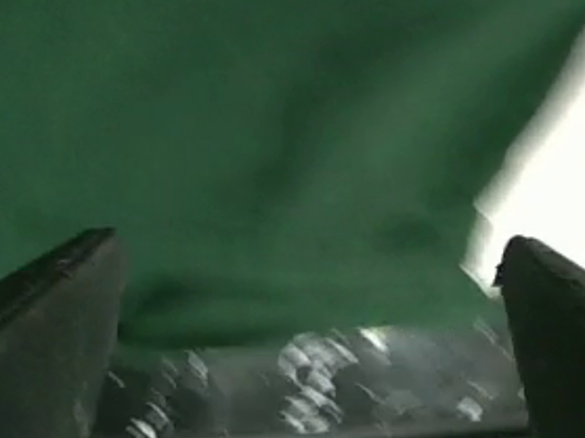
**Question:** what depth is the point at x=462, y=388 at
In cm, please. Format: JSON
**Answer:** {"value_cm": 46.2}

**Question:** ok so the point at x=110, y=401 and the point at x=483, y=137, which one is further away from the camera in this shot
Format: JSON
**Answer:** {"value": "point at x=110, y=401"}

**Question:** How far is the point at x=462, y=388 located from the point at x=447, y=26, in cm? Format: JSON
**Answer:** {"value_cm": 27.5}

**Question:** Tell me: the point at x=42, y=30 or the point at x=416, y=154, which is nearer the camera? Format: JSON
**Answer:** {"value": "point at x=42, y=30"}

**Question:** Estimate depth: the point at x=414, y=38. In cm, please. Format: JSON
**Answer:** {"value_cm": 23.7}

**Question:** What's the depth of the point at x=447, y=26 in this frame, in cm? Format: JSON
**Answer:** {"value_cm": 23.7}

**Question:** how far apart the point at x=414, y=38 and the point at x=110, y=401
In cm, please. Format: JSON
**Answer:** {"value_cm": 22.4}

